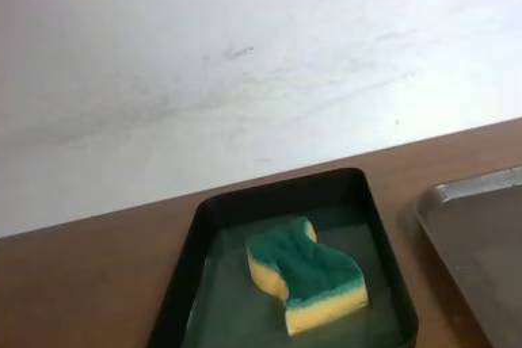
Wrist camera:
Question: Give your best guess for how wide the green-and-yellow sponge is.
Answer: 8.0cm

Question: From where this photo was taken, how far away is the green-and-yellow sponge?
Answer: 35.8cm

